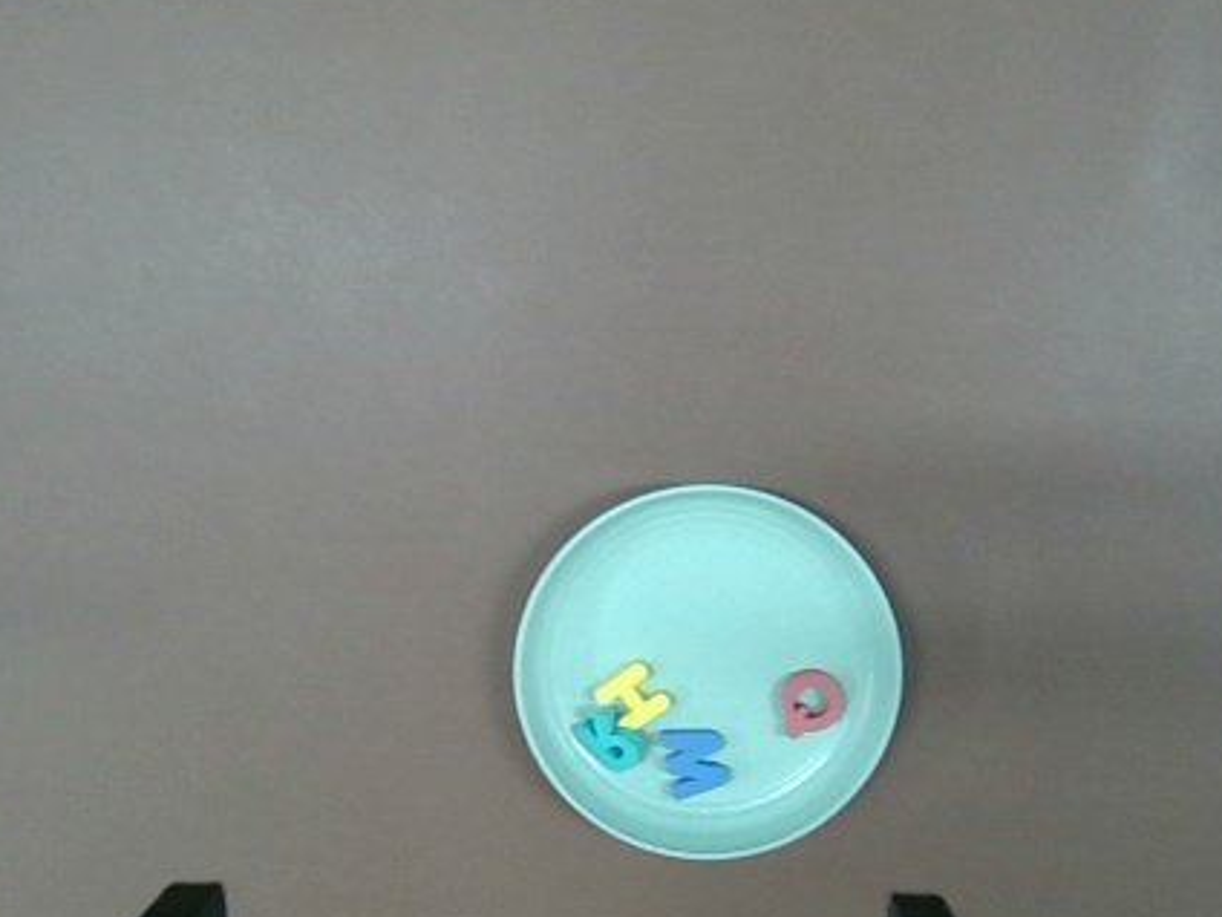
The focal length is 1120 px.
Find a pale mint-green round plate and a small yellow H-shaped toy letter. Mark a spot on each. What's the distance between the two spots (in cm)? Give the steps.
Pale mint-green round plate: pixel (724, 589), depth ≈ 59.2 cm
Small yellow H-shaped toy letter: pixel (623, 690), depth ≈ 59.6 cm
Difference across the image ≈ 7.6 cm
Depth difference = 59.6 - 59.2 = 0.4 cm
Straight-line distance = √(difference across the image² + depth difference²) = √(7.6² + 0.4²) = 7.6 cm
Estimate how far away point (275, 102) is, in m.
0.562
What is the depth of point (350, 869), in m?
0.625
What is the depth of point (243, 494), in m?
0.593
